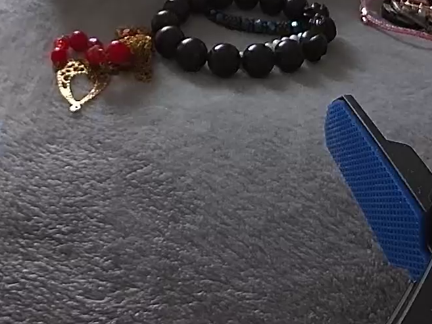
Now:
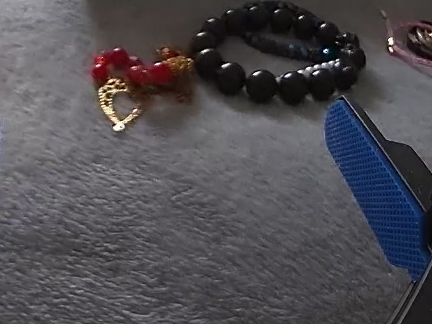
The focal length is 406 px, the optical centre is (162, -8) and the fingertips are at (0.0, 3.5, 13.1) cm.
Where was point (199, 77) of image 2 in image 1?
[160, 55]
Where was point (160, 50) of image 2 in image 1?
[120, 31]
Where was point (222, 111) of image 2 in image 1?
[182, 87]
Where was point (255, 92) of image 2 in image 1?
[217, 66]
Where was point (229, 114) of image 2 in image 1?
[190, 90]
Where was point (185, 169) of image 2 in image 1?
[141, 146]
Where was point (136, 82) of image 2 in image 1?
[94, 63]
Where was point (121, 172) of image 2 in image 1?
[75, 152]
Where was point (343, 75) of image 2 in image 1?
[311, 46]
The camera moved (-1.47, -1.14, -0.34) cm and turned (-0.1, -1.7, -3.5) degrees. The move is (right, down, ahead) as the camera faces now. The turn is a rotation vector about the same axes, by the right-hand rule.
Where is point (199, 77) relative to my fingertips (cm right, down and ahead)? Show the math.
Match in image 1: (160, 55)
Lens distortion: small
Corrected for the turn = (160, 55) rotated by (0.1, 1.7, 3.5) degrees = (168, 54)
Parallax in x = 168 − 199 = -31 px
Pixels from centre = 168 − 162 = 6 px
Depth = (focal length × move right − pixels from centre × move ahead) ÷ parallax = (406 × (-1.47) − 6 × (-0.34)) ÷ (-31) = (-596.82 − (-2.04)) ÷ (-31) = -594.78 ÷ (-31) = 19.2 cm
Right of the camera = (x − centre x) × depth ÷ focal length = (199 − 162) × 19.2 ÷ 406 = 1.7 cm
Down from the camera = (y − centre y) × depth ÷ focal length = (77 − (-8)) × 19.2 ÷ 406 = 4.0 cm
Offset = (right, down, depth) − fingertips = (1.7, 4.0, 19.2) − (0.0, 3.5, 13.1) = (1.7, 0.5, 6.1) cm
Between the fingers? no
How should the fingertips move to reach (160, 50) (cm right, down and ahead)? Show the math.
Match in image 1: (120, 31)
Lens distortion: small
Corrected for the turn = (120, 31) rotated by (0.1, 1.7, 3.5) degrees = (130, 28)
Parallax in x = 130 − 160 = -30 px
Pixels from centre = 130 − 162 = -32 px
Depth = (focal length × move right − pixels from centre × move ahead) ÷ parallax = (406 × (-1.47) − (-32) × (-0.34)) ÷ (-30) = (-596.82 − 10.88) ÷ (-30) = -607.7 ÷ (-30) = 20.3 cm
Right of the camera = (x − centre x) × depth ÷ focal length = (160 − 162) × 20.3 ÷ 406 = -0.1 cm
Down from the camera = (y − centre y) × depth ÷ focal length = (50 − (-8)) × 20.3 ÷ 406 = 2.9 cm
Offset = (right, down, depth) − fingertips = (-0.1, 2.9, 20.3) − (0.0, 3.5, 13.1) = (-0.1, -0.6, 7.2) cm
Between the fingers? no
